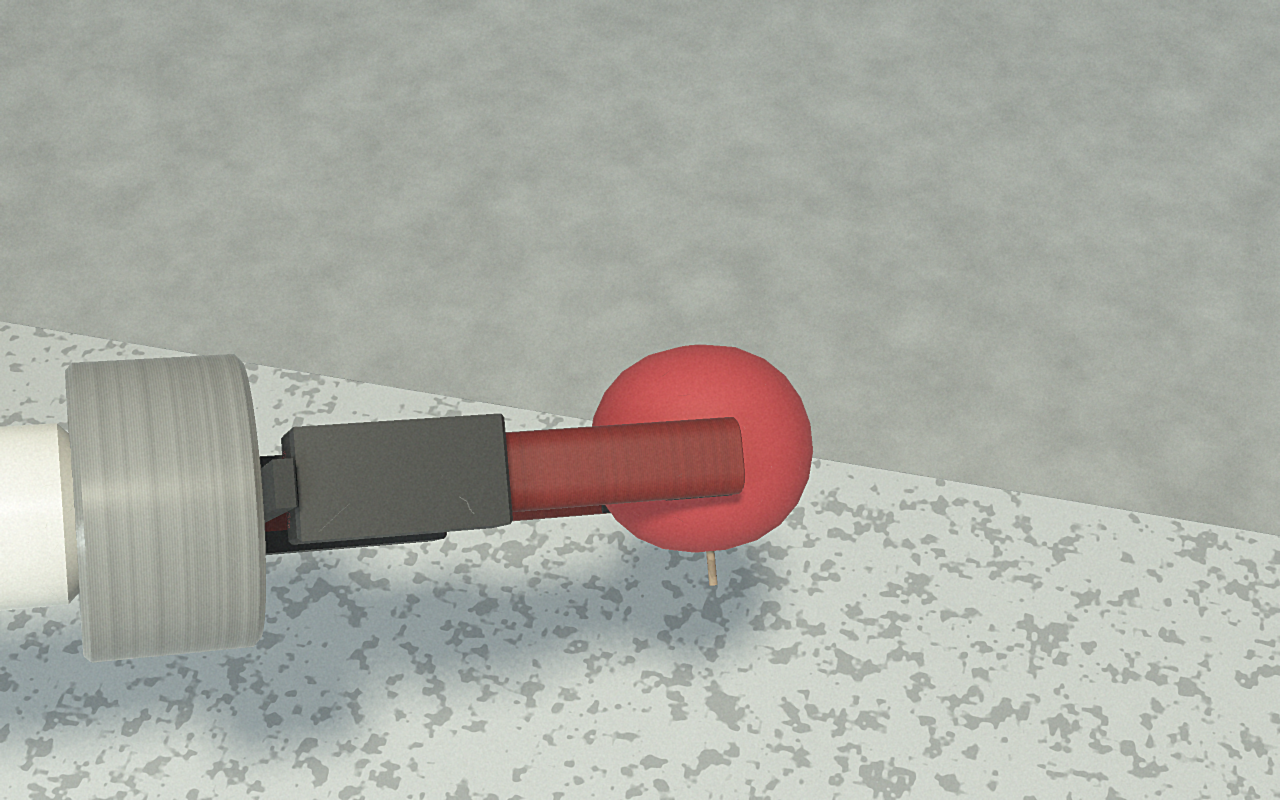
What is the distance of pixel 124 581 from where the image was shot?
19.64 inches

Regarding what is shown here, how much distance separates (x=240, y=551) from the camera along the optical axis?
0.505 metres

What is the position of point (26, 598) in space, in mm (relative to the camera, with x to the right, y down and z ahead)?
(-162, 52, 515)

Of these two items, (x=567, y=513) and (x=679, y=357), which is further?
(x=567, y=513)

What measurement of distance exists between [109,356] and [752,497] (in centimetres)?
49.1

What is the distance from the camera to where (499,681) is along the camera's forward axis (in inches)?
32.38

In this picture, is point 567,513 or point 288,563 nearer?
point 567,513

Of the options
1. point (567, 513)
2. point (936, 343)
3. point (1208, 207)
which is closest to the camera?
point (567, 513)

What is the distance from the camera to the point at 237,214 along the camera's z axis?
195.4cm

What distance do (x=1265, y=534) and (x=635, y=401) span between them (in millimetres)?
424

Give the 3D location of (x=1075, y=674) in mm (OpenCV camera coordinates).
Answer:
(184, 116, 823)

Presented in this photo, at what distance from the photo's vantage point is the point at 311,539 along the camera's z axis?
19.34 inches

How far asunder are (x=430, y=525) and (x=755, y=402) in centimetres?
10.8

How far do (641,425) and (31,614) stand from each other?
1.375 ft

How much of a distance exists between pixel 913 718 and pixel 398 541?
30.1 cm

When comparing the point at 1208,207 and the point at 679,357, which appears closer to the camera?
the point at 679,357

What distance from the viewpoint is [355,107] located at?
81.29 inches

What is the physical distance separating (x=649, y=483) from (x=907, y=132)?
1558mm

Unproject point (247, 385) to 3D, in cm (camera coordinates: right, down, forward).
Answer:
(-10.5, -0.4, 52.2)

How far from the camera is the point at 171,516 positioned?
49.9 centimetres

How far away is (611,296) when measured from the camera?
187.3 cm

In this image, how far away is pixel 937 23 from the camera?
2156mm

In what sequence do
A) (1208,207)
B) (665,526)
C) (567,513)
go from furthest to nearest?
(1208,207), (567,513), (665,526)
